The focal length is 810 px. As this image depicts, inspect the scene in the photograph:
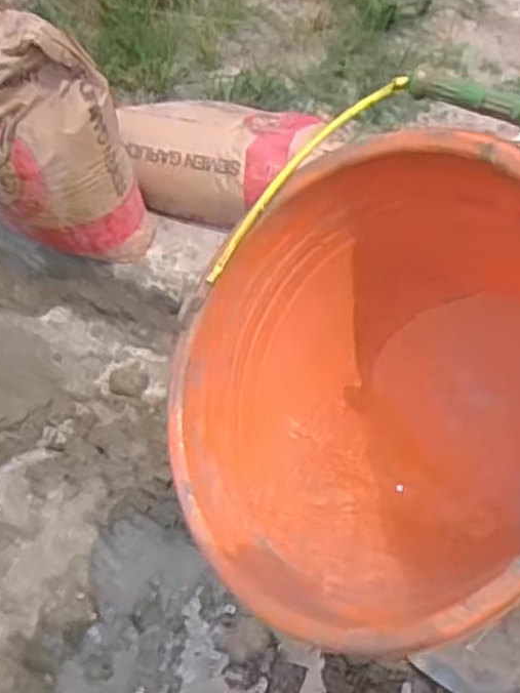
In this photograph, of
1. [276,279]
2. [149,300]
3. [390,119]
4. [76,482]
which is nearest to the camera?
[276,279]

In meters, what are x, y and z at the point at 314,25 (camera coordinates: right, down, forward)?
(0.136, -0.796, 2.071)

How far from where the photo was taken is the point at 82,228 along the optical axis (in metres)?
1.489

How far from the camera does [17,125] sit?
1.323 m

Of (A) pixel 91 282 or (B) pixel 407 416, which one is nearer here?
(B) pixel 407 416

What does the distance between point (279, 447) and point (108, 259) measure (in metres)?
1.062

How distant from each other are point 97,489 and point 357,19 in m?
1.363

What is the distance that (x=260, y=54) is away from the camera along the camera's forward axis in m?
1.997

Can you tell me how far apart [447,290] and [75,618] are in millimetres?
919

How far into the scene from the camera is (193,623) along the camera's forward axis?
2.673ft

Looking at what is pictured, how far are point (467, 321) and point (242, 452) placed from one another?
21.4 cm

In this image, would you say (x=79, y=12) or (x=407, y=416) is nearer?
(x=407, y=416)

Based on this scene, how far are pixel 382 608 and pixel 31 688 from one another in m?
0.943

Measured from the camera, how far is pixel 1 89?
1.282 metres

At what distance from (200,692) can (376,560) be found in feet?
0.905

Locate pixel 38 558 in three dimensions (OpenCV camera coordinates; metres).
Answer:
(-0.376, 0.360, 1.370)

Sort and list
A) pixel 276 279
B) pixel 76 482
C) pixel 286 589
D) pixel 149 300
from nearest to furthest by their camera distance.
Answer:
pixel 286 589, pixel 276 279, pixel 76 482, pixel 149 300

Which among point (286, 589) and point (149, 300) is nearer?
point (286, 589)

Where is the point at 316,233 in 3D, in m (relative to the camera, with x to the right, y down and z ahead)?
(0.037, -0.073, 0.531)

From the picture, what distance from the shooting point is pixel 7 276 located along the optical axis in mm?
1685

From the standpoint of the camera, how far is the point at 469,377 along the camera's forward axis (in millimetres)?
627

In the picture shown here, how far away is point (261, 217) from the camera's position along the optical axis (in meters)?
0.499

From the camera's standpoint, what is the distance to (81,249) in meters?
1.541
